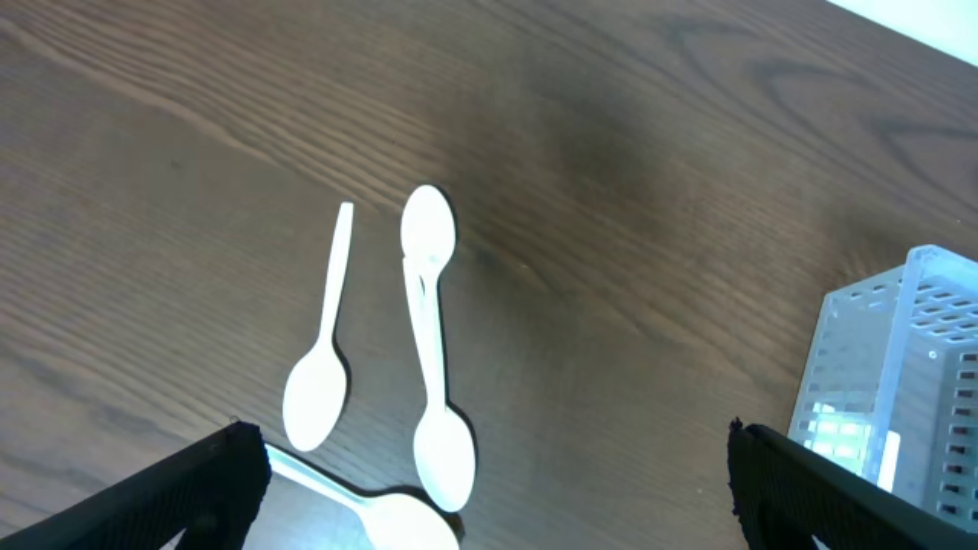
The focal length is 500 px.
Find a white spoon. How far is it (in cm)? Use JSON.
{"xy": [443, 436], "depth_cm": 32.4}
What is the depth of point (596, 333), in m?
0.35
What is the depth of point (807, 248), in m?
0.38
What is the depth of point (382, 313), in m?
0.34
